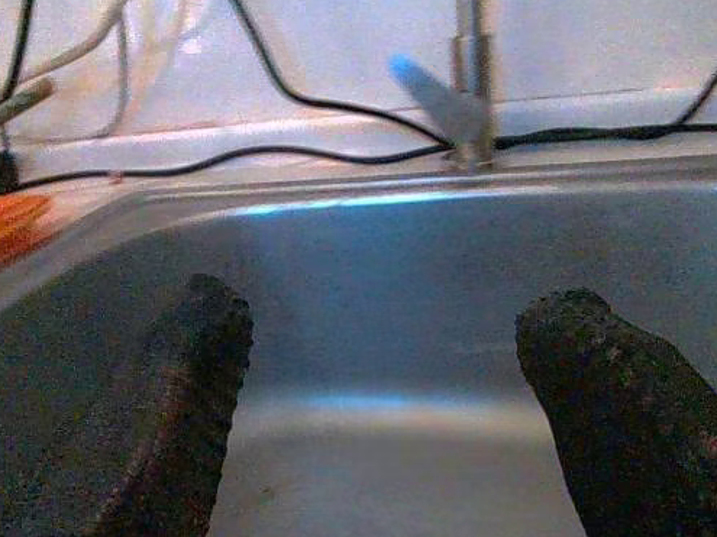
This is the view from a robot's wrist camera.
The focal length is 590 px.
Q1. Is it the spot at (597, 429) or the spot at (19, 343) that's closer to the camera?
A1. The spot at (597, 429)

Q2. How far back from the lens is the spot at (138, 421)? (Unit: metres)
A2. 0.065 meters

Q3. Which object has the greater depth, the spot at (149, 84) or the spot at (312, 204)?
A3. The spot at (149, 84)

